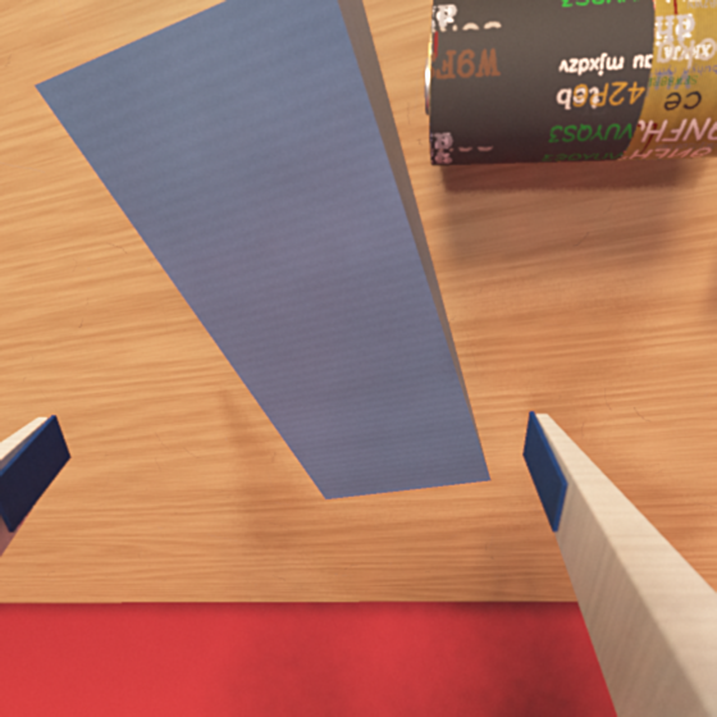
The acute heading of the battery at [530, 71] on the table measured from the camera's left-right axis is 4°.
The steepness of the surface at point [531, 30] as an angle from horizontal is 36°.
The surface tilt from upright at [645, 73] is 85°.
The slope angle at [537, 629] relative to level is 90°.
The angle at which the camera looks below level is 56°.
